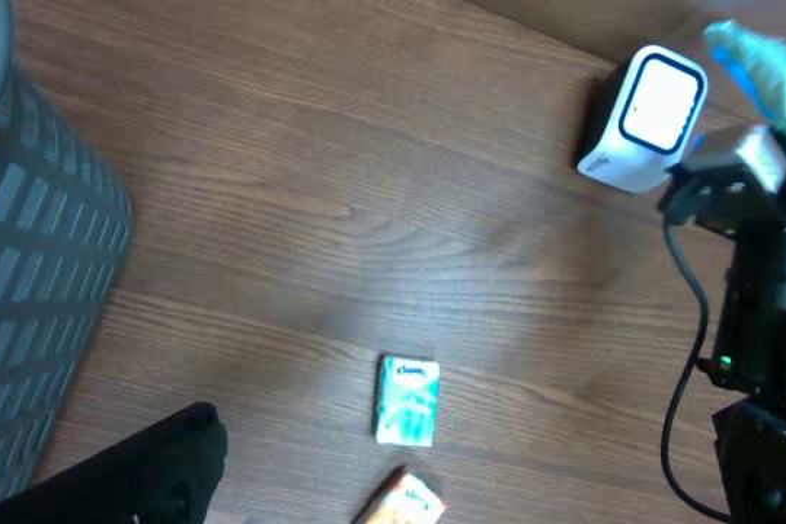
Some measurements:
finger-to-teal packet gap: 33 centimeters
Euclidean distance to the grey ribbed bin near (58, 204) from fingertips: 27 centimeters
